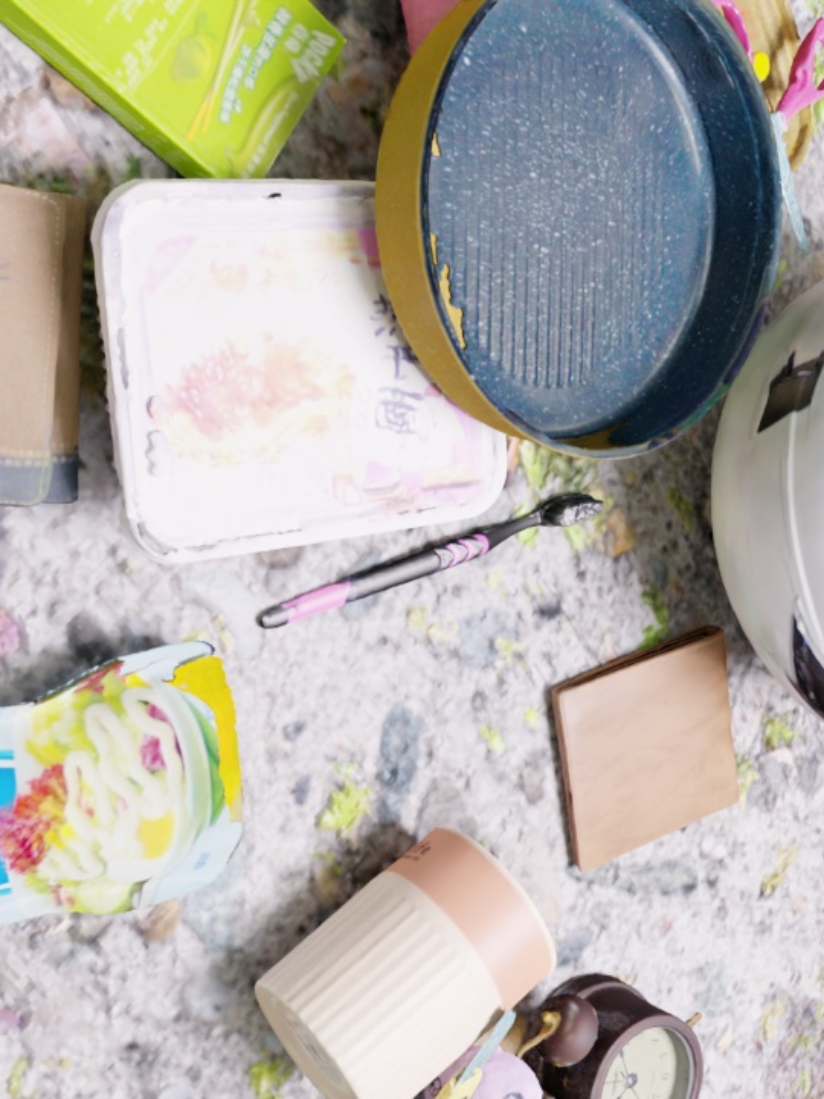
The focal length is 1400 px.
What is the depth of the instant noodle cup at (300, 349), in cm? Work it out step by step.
Edges: (110, 432), (504, 434)
Real size across the line of sight ≈ 15.6 cm
Apparent size = √((504 − 110)² + (434 − 432)²) = 394 px
Depth = focal length × real size ÷ apparent size = 1400 × 15.6 ÷ 394 = 55.4 cm
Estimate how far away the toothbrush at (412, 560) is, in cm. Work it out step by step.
Edges: (256, 618), (595, 499)
Real size across the line of sight ≈ 16.3 cm
Apparent size = √((595 − 256)² + (618 − 499)²) = 359 px
Depth = focal length × real size ÷ apparent size = 1400 × 16.3 ÷ 359 = 63.6 cm
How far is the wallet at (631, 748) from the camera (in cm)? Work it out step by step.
Edges: (718, 627), (579, 868)
Real size across the line of sight ≈ 14.4 cm
Apparent size = √((718 − 579)² + (868 − 627)²) = 278 px
Depth = focal length × real size ÷ apparent size = 1400 × 14.4 ÷ 278 = 72.5 cm
